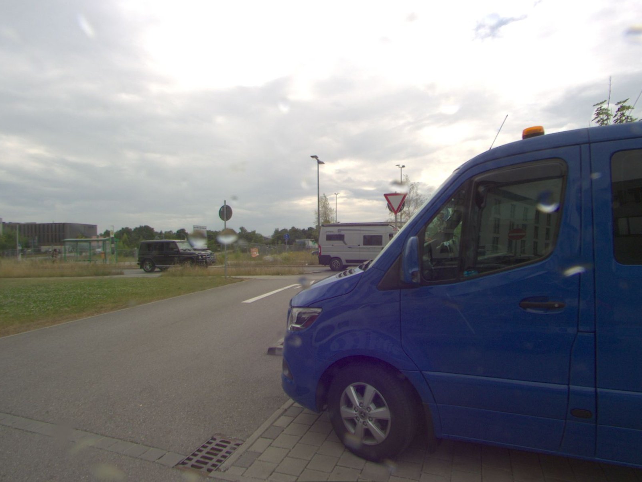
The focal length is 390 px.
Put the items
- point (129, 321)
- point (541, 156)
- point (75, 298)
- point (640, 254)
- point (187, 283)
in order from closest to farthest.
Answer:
point (640, 254) < point (541, 156) < point (129, 321) < point (75, 298) < point (187, 283)

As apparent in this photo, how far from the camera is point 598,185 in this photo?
89.4 inches

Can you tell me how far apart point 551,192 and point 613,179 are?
12.6 inches

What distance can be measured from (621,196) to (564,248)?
1.64 ft

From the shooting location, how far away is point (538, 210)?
2.43 meters

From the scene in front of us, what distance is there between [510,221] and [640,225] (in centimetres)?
66

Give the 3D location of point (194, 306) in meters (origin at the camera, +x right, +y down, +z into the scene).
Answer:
(-2.94, 1.47, 9.23)

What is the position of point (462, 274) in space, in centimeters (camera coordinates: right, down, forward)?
(93, 21, 255)

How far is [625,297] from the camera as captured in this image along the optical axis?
2173mm

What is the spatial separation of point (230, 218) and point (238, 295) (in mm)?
5149

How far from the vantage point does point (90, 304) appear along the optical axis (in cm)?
933

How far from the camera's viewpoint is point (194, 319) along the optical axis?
7721mm

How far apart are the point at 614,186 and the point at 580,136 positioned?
1.18 feet

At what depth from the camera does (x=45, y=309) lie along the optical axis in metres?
8.69

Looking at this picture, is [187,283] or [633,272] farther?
[187,283]

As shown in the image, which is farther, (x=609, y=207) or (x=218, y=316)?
(x=218, y=316)

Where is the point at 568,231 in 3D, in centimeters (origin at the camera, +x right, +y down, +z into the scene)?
(148, -5, 231)

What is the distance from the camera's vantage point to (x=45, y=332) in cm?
678

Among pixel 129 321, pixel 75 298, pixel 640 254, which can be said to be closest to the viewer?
pixel 640 254

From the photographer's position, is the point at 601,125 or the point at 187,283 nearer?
the point at 601,125

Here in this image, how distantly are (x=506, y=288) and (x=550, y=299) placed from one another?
248 millimetres

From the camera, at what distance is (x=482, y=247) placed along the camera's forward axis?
2543 millimetres

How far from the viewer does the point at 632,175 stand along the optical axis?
2155mm
